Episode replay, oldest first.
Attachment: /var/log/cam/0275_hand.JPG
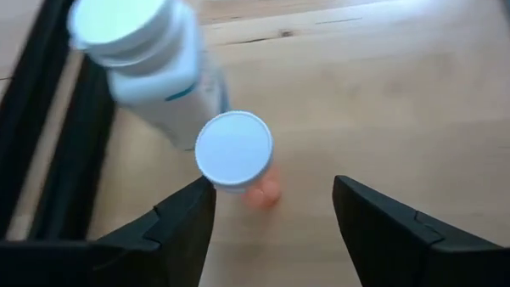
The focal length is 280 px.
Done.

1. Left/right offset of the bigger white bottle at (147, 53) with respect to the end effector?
To line the gripper up with the bigger white bottle at (147, 53), it needs to move 5 cm left.
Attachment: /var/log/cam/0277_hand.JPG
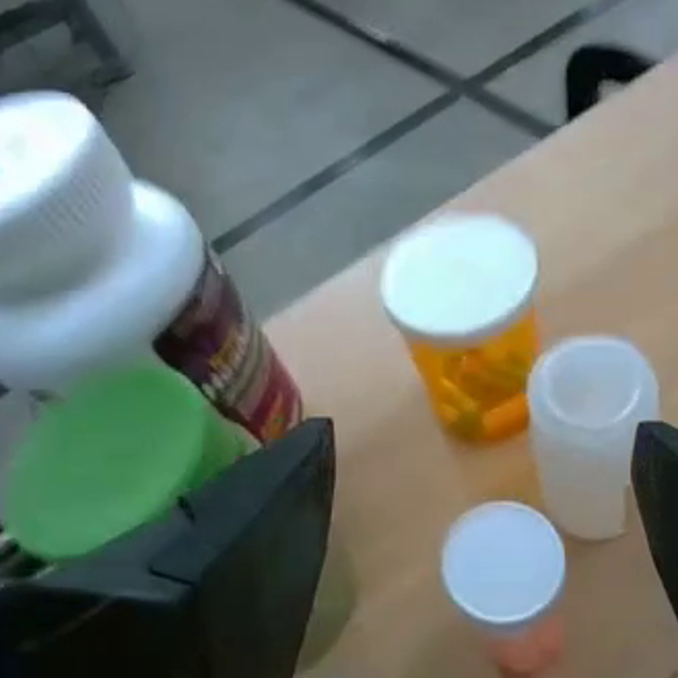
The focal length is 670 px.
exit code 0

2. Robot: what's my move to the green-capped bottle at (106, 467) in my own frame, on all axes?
To touch the green-capped bottle at (106, 467), the robot must shift its gripper 7 cm left, 1 cm down and 2 cm forward.
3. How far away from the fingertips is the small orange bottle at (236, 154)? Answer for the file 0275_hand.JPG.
The Euclidean distance from the gripper fingertips to the small orange bottle at (236, 154) is 3 cm.
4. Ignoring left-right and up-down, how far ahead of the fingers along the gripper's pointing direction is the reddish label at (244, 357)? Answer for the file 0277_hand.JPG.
The approach depth from the fingertips to the reddish label at (244, 357) is about 8 cm.
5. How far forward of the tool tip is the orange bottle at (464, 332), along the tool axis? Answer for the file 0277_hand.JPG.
For the fingertips to be even with the orange bottle at (464, 332), the arm must advance 7 cm.
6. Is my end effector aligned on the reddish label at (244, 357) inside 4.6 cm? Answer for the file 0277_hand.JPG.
No
